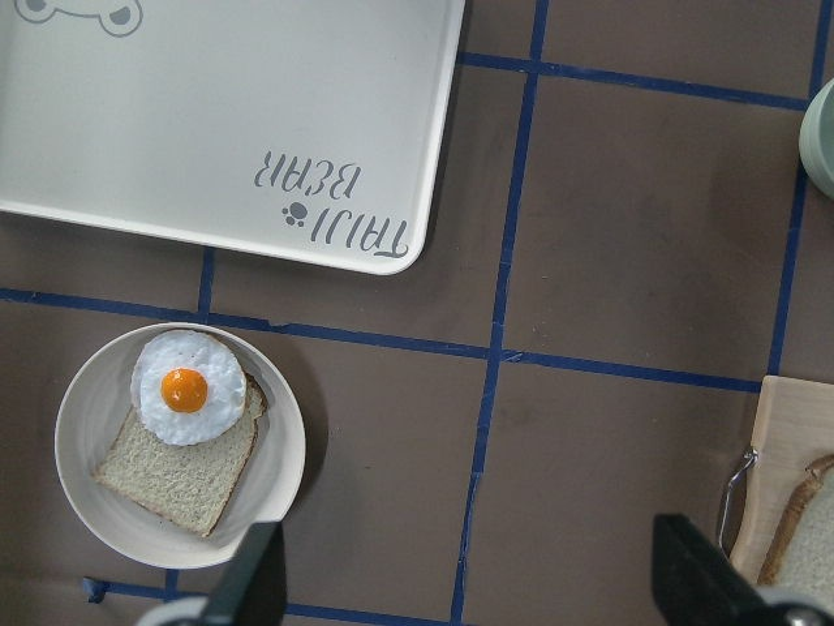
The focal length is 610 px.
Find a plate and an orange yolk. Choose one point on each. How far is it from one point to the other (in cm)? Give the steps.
Plate: at (97, 398), depth ~ 49.0 cm
Orange yolk: at (184, 385), depth ~ 46.6 cm
Offset across the image ~ 8.2 cm
Depth offset = 49.0 - 46.6 = 2.4 cm
Total distance = sqrt(offset across the image**2 + depth offset**2) = sqrt(8.2**2 + 2.4**2) = 8.5 cm
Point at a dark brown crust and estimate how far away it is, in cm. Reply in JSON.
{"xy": [809, 488], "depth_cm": 49.1}
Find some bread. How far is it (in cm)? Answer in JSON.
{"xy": [184, 483], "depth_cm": 48.7}
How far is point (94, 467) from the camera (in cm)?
49.5
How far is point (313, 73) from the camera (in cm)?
49.0
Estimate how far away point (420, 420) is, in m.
0.51
